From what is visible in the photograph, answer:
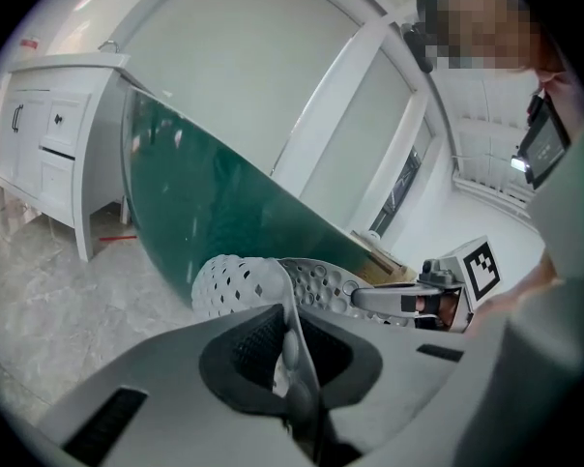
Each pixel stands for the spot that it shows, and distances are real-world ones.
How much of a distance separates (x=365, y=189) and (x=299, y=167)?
0.918 metres

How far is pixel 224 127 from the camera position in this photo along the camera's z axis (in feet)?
2.667

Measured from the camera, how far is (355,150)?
125.7 cm

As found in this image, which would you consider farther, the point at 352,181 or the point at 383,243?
the point at 383,243

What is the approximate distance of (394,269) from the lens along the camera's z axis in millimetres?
761

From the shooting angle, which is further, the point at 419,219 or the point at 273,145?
the point at 419,219

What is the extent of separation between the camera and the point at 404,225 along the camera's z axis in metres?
1.870

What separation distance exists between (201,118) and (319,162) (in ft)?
3.176

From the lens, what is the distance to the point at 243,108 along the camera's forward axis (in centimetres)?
79.6

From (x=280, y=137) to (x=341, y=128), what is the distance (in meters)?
0.582

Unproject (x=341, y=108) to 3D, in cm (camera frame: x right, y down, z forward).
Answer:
(38.8, -94.9, 89.1)

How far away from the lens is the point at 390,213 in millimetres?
2044

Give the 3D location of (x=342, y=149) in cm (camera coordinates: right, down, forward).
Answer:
(47.0, -77.1, 120.6)

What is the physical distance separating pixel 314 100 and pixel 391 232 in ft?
6.586

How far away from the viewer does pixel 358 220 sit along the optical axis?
1548mm

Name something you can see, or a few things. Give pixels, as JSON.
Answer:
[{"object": "white cabinet", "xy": [45, 142]}]

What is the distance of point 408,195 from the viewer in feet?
6.212

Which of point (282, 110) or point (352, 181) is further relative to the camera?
point (352, 181)
